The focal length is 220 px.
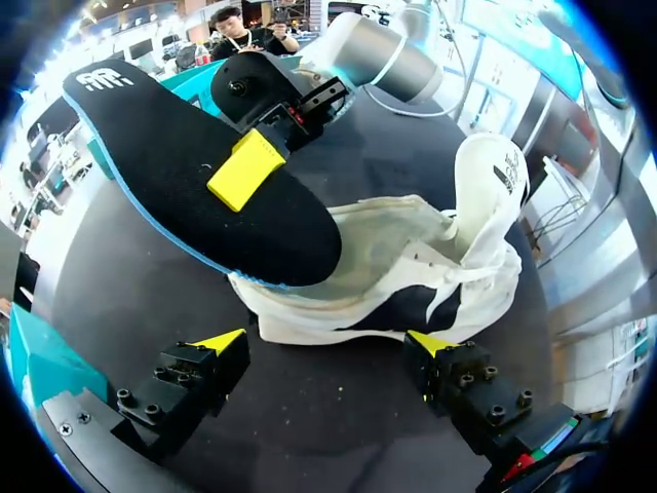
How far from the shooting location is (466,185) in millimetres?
110

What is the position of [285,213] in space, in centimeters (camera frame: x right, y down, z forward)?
(-2.4, -2.3, 12.4)

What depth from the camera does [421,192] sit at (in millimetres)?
294

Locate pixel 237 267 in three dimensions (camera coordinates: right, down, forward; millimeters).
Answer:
(-41, 7, 93)

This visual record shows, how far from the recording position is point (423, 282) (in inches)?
4.82

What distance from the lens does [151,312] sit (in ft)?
0.63

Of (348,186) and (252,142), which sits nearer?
(252,142)

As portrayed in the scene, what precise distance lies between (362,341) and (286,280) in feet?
0.39

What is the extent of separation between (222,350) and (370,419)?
16.1cm

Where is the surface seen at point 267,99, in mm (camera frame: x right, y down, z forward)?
(-50, -128, 145)

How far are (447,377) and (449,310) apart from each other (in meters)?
0.10

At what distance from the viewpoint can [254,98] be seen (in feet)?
0.47

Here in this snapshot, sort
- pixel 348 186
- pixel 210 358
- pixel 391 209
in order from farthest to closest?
pixel 348 186
pixel 391 209
pixel 210 358

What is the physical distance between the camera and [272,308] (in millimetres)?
127

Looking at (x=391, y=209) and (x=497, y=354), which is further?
(x=497, y=354)

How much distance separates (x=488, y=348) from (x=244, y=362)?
25.1 cm

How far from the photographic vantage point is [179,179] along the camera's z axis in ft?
0.25

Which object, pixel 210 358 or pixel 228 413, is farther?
pixel 228 413

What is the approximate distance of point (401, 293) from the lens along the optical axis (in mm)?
124

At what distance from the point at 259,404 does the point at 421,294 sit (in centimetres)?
17.1

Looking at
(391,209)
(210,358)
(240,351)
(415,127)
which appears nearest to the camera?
(210,358)

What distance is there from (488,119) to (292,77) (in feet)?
11.08

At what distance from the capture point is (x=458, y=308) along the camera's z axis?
0.15 m
